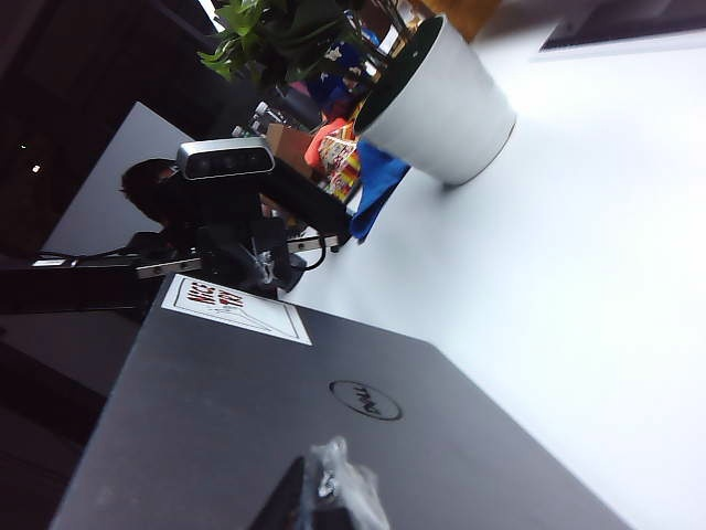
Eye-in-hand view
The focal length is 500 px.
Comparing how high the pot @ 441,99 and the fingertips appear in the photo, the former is higher.
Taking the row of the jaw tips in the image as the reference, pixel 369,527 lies below it.
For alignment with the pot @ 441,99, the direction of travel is right.
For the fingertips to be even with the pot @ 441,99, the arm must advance 41 cm.
